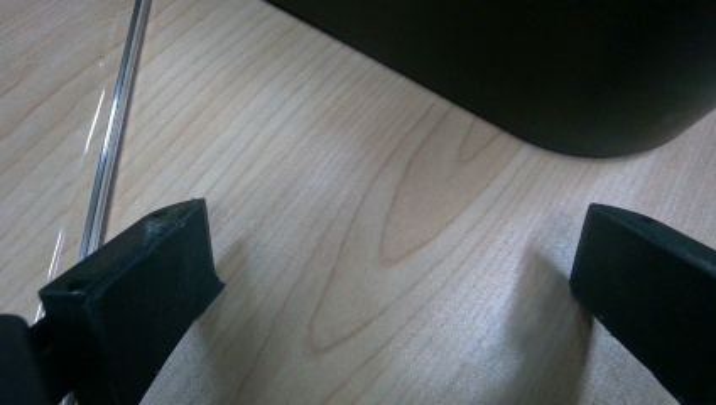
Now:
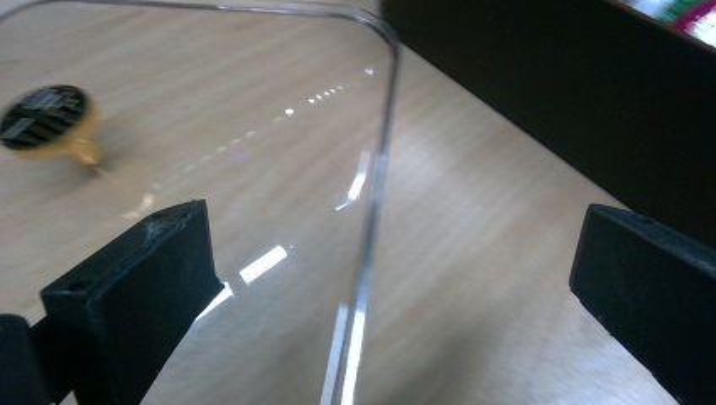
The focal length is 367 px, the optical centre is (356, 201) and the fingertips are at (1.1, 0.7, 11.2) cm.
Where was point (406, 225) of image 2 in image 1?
[159, 169]
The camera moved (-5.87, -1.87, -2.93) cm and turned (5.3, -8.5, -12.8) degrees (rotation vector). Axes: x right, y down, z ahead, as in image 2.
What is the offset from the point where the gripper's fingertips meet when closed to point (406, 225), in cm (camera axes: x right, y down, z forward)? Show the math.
Same point in image 1: (159, 169)
Lens distortion: small
With the camera's turn undone = (159, 169) rotated by (-5.3, 8.5, 12.8) degrees = (233, 170)
Disparity in x = 233 - 406 = -173 px
Pixels from centre = 233 - 356 = -123 px
Depth = (focal length × move right - pixels from centre × move ahead) / disparity = (367 × (-5.87) - (-123) × (-2.93)) / (-173) = (-2154.29 - 360.39) / (-173) = -2514.68 / (-173) = 14.5 cm
Right of the camera = (x - centre x) × depth / focal length = (406 - 356) × 14.5 / 367 = 2.0 cm
Down from the camera = (y - centre y) × depth / focal length = (225 - 201) × 14.5 / 367 = 0.9 cm
From the fingertips = (right, down, depth) - fingertips = (2.0, 0.9, 14.5) - (1.1, 0.7, 11.2) = (0.9, 0.2, 3.3) cm
Between the fingers? no
